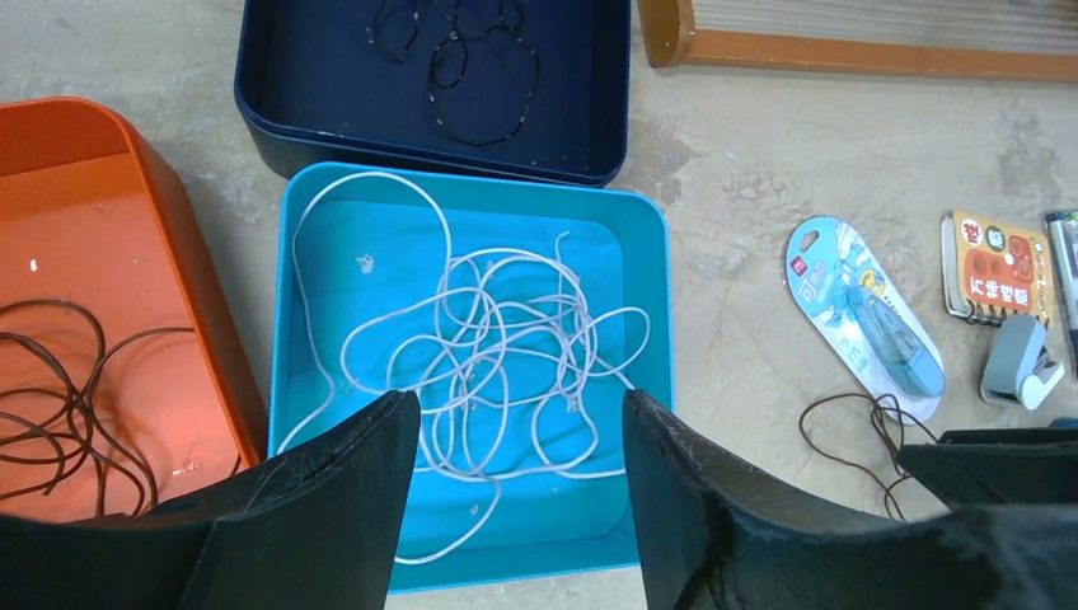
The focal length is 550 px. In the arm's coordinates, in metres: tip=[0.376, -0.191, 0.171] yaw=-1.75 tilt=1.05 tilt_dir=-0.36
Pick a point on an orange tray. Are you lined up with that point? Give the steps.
Orange tray: pixel (102, 247)
Spot straight below the gripper: (446, 409)
Offset right in the picture ≈ -0.163 m
Offset up in the picture ≈ 0.073 m
Picture right, in the arm's axes = (cos(yaw), sin(yaw)) = (cos(-1.75), sin(-1.75)) = (-0.178, -0.984)
Picture up, in the arm's axes = (-sin(yaw), cos(yaw)) = (0.984, -0.178)
Move = offset right × picture right + offset up × picture up = -0.163 × (-0.178, -0.984) + 0.073 × (0.984, -0.178) = (0.101, 0.147) m
Target = tip + move = (0.376, -0.191) + (0.101, 0.147) = (0.477, -0.044) m
Length of the move = √(0.101² + 0.147²) = 0.178 m
Lined up (within 0.02 m)? 0.178 ≥ 0.02, so no
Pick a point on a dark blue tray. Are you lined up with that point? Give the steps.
Dark blue tray: pixel (334, 104)
Spot straight below the gripper: (446, 409)
Offset right in the picture ≈ -0.066 m
Offset up in the picture ≈ 0.162 m
Picture right, in the arm's axes = (cos(yaw), sin(yaw)) = (cos(-1.75), sin(-1.75)) = (-0.178, -0.984)
Picture up, in the arm's axes = (-sin(yaw), cos(yaw)) = (0.984, -0.178)
Move = offset right × picture right + offset up × picture up = -0.066 × (-0.178, -0.984) + 0.162 × (0.984, -0.178) = (0.171, 0.036) m
Target = tip + move = (0.376, -0.191) + (0.171, 0.036) = (0.547, -0.155) m
Length of the move = √(0.171² + 0.036²) = 0.175 m
Lined up (within 0.02 m)? 0.175 ≥ 0.02, so no
